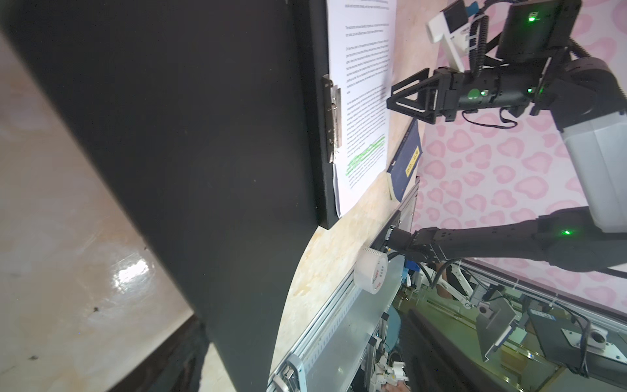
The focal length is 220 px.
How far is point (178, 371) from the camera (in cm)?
7.2
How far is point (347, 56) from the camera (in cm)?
26.5
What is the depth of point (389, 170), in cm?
54.3
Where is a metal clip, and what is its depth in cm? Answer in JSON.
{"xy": [331, 90], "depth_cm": 24.5}
